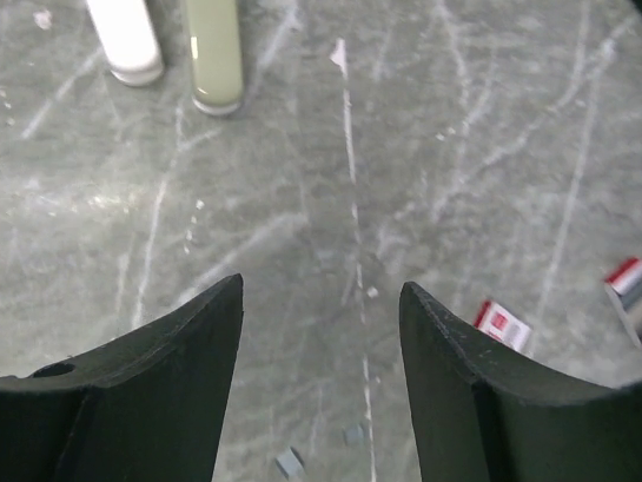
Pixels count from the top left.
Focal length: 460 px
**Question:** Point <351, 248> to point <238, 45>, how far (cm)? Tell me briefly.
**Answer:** It comes to 14.3 centimeters.

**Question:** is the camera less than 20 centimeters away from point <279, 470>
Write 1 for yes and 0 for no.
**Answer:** 0

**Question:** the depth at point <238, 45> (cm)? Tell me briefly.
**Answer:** It's about 25.2 centimeters away.

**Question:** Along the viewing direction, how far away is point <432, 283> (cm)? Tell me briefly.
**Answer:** Close to 32.8 centimeters.

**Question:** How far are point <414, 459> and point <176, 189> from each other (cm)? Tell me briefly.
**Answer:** They're about 24.6 centimeters apart.

